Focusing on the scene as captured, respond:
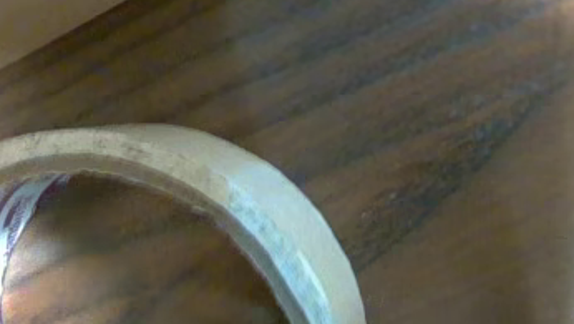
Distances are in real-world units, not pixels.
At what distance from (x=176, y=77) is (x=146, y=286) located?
45mm

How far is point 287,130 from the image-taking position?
10.7cm

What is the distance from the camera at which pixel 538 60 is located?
94 mm

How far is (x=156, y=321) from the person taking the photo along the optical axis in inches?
4.65

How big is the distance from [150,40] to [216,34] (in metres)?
0.014

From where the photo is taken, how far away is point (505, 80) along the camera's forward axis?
96 millimetres

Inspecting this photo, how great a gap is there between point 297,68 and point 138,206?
4.5 centimetres

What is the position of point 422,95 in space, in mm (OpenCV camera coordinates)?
(25, -12, 100)

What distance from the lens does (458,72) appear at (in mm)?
98

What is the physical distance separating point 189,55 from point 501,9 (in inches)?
2.38

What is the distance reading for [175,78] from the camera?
112 millimetres

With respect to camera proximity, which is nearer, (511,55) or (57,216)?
(511,55)

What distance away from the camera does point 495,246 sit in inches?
3.89

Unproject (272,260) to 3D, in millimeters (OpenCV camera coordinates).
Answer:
(-2, 15, 82)

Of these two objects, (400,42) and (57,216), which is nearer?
(400,42)

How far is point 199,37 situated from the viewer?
11.0 centimetres

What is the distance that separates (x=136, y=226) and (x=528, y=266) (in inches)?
3.14

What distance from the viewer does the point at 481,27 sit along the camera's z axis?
0.096m

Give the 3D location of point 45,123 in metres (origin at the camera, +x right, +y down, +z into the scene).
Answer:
(-0.052, -0.008, 0.121)

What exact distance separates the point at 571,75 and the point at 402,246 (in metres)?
0.044
